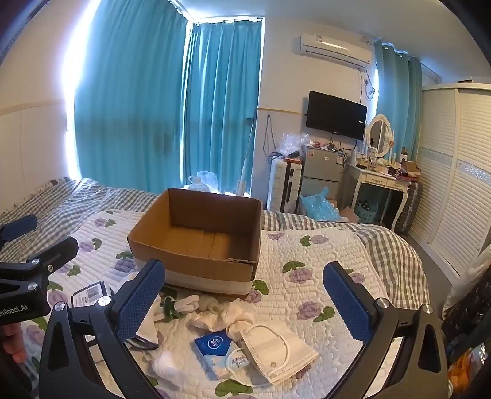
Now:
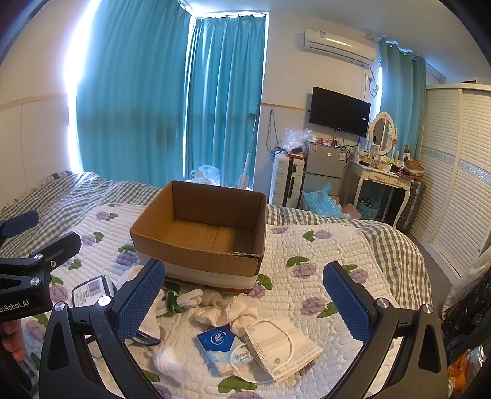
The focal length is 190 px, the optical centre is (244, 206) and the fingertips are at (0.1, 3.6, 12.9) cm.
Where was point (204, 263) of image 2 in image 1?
[201, 269]
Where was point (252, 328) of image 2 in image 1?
[248, 333]
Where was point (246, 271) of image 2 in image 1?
[242, 277]
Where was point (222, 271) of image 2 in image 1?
[219, 277]
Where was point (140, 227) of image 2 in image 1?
[138, 235]
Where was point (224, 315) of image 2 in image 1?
[220, 320]
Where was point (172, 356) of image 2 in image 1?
[170, 361]
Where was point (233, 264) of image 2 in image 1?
[229, 270]
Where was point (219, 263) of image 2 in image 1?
[216, 270]
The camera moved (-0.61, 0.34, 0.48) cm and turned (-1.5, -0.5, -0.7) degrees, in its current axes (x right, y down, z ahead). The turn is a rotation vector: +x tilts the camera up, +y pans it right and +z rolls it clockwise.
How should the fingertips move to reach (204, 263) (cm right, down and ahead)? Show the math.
In image 1: (201, 269)
Lens distortion: small
With the camera's turn undone = (201, 269) rotated by (1.5, 0.5, 0.7) degrees = (202, 263)
Disparity in x = 202 - 204 = -2 px, too small to triangulate
Depth by eye ≈ 27.0 cm
Right of the camera ≈ -6.0 cm
Down from the camera ≈ 8.5 cm
Offset = (right, down, depth) - fingertips = (-6.0, 8.5, 27.0) - (0.1, 3.6, 12.9) = (-6.1, 4.9, 14.1) cm
Would closing now pinch that exact spot? no
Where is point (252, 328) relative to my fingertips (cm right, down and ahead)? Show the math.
In image 1: (248, 333)
Lens distortion: too large to triangulate
Depth by eye ≈ 23.0 cm
Right of the camera ≈ 1.1 cm
Down from the camera ≈ 17.5 cm
Offset = (right, down, depth) - fingertips = (1.1, 17.5, 23.0) - (0.1, 3.6, 12.9) = (1.0, 13.9, 10.1) cm
Would closing now pinch that exact spot? no
